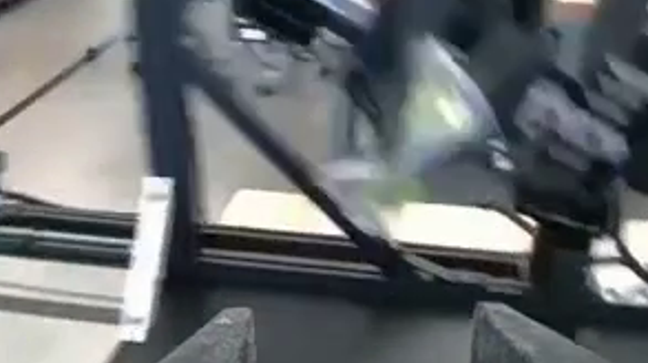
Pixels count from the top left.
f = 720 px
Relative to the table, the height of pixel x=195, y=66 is 0.202 m.
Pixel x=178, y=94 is 0.177 m above the table.
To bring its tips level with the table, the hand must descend 0.346 m.
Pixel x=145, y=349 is 0.000 m above the table.
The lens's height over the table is 0.422 m.
